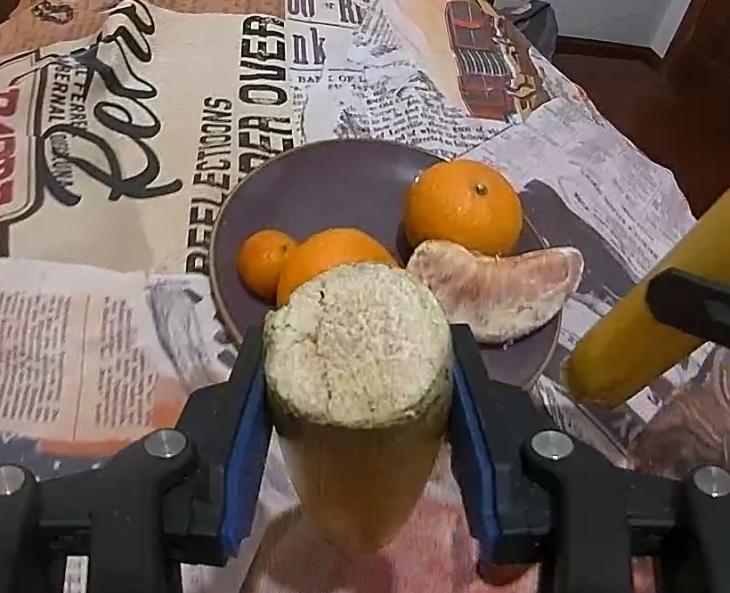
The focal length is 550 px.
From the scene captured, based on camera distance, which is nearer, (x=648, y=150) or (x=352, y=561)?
(x=352, y=561)

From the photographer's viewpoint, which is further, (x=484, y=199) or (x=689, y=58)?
(x=689, y=58)

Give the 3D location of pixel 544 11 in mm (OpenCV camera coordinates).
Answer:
(563, -859, 1457)

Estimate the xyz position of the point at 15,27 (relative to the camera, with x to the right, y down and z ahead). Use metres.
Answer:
(-0.389, -0.277, 0.458)

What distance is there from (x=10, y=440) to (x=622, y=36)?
2.443 m

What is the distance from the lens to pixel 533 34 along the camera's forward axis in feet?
4.678

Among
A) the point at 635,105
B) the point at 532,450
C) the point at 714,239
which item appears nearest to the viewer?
the point at 532,450

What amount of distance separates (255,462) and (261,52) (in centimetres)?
44.7

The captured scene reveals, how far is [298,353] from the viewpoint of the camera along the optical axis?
0.099m

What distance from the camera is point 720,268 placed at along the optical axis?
0.479 ft

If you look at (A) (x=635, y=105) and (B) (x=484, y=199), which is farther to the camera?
(A) (x=635, y=105)

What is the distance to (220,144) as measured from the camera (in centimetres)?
36.7

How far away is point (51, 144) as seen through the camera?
1.033ft

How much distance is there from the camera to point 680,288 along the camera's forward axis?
151 mm

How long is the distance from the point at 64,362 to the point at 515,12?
1.626 m

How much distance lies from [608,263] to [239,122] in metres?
0.290

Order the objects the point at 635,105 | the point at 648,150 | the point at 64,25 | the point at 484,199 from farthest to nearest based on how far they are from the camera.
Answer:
1. the point at 635,105
2. the point at 648,150
3. the point at 64,25
4. the point at 484,199

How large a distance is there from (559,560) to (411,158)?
1.018ft

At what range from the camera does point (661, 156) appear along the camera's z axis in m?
1.661

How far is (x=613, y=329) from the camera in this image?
0.607 feet

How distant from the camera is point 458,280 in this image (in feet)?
0.897

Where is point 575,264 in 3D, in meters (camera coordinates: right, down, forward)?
(0.116, -0.015, 0.288)

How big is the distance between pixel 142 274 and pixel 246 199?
0.073 m
